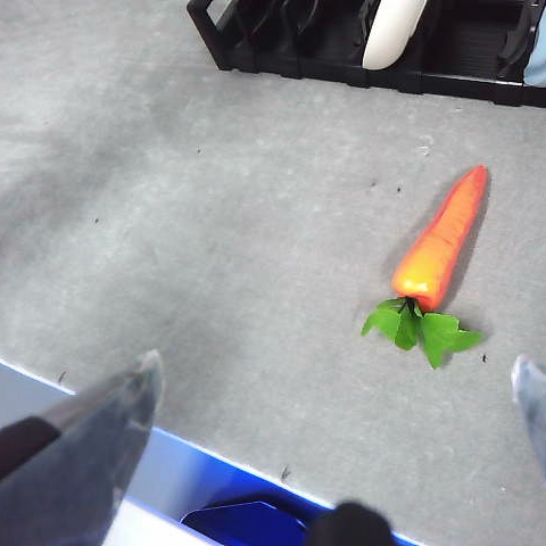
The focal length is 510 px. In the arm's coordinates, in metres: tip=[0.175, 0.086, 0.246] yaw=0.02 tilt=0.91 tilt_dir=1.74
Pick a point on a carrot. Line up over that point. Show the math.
Carrot: at (438, 241)
Where the gripper would land: (407, 491)
Error right in the picture ≈ 0.035 m
Error up in the picture ≈ 0.165 m
Picture right, in the arm's axes = (cos(yaw), sin(yaw)) = (cos(0.02), sin(0.02)) = (1.000, 0.020)
Picture up, in the arm's axes = (-sin(yaw), cos(yaw)) = (-0.020, 1.000)
Move = error right × picture right + error up × picture up = 0.035 × (1.000, 0.020) + 0.165 × (-0.020, 1.000) = (0.032, 0.166) m
New position = tip + move = (0.175, 0.086) + (0.032, 0.166) = (0.207, 0.252) m
Length of the move = √(0.032² + 0.166²) = 0.169 m
Already lined up (within 0.02 m)? 0.169 ≥ 0.02, so no
